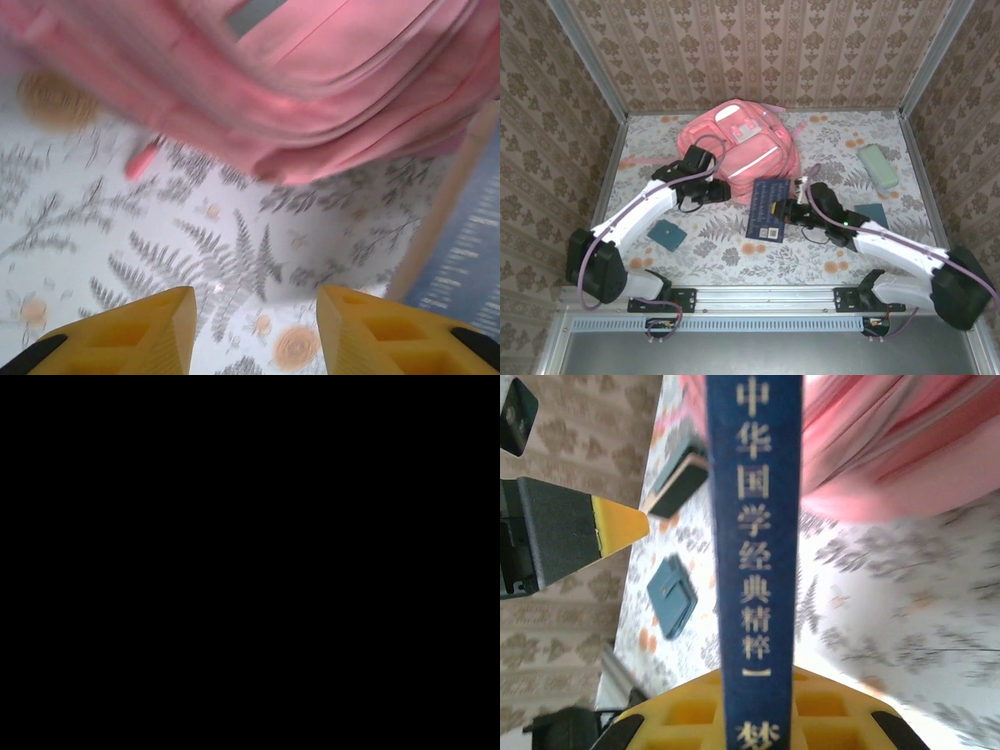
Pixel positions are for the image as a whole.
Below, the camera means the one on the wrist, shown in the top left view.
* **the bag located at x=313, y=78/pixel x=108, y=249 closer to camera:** the bag located at x=313, y=78
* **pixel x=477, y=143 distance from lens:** 4.8 inches
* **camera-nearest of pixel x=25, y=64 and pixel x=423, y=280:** pixel x=423, y=280
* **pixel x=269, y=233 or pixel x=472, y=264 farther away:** pixel x=269, y=233
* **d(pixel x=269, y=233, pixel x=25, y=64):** 7.3 inches
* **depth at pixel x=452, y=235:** 5.2 inches
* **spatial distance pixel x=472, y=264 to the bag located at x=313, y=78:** 4.4 inches
